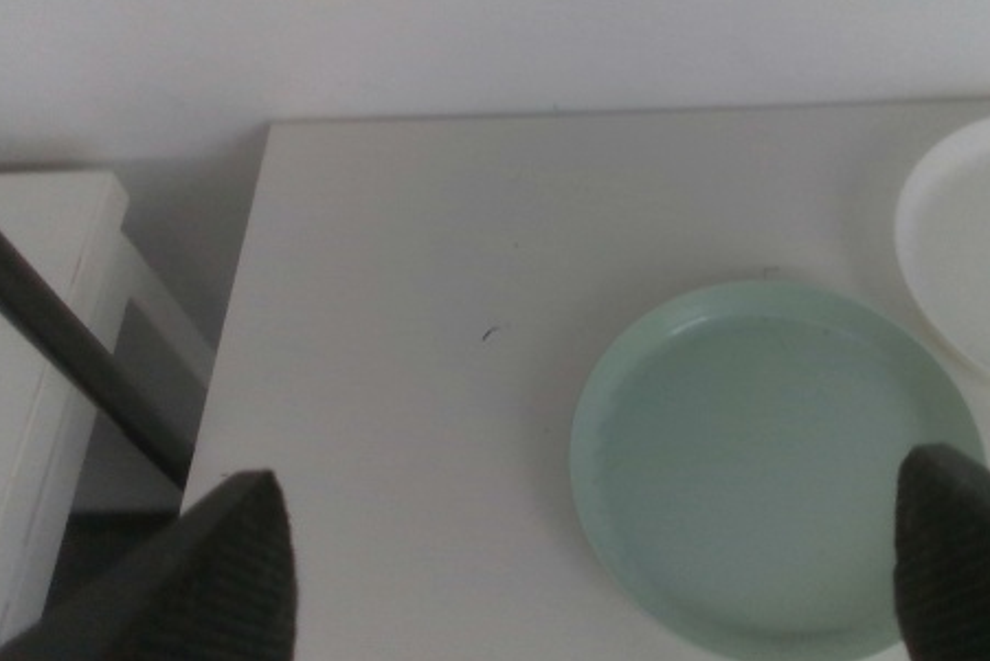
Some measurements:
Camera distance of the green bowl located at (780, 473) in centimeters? Approximately 46.4 cm.
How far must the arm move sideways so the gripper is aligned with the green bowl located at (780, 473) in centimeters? Right: 9.4 cm.
